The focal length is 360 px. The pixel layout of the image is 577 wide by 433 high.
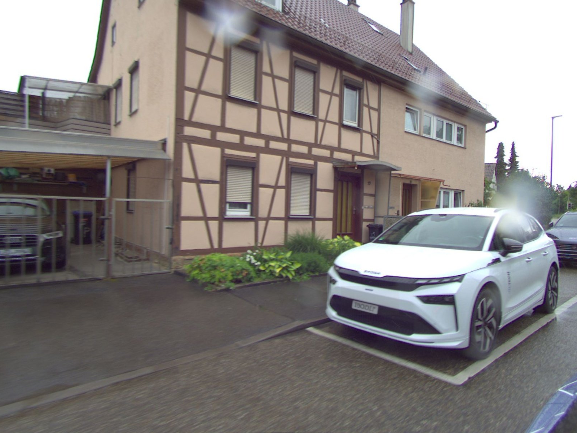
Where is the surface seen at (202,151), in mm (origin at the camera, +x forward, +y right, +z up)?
(8019, -1946, 1417)

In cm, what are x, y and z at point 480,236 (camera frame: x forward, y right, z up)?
(479, 254, -26)

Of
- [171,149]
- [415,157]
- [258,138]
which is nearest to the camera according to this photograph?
[171,149]

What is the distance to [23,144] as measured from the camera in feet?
20.2

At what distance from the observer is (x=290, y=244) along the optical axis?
27.7ft

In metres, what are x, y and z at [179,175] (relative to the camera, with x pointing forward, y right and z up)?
(7.67, -2.36, 0.85)

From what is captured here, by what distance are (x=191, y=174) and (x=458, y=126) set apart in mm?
12306

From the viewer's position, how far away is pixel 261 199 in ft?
29.7

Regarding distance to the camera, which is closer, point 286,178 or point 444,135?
point 286,178

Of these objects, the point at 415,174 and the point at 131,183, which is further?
the point at 415,174

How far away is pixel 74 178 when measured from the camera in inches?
473

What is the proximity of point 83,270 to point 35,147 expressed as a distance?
2.54 metres

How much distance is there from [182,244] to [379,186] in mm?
6883

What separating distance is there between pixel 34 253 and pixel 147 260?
2.53 meters

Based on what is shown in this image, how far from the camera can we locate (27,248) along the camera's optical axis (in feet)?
21.8

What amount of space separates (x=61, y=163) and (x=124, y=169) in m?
2.39

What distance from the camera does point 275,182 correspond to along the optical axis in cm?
934

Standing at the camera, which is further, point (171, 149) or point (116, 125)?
point (116, 125)

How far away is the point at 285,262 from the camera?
7151 mm

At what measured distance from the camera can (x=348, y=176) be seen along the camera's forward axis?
11.3 metres

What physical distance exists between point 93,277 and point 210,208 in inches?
106

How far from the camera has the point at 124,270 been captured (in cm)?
763

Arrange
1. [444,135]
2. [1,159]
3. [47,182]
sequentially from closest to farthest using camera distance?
[1,159] → [47,182] → [444,135]
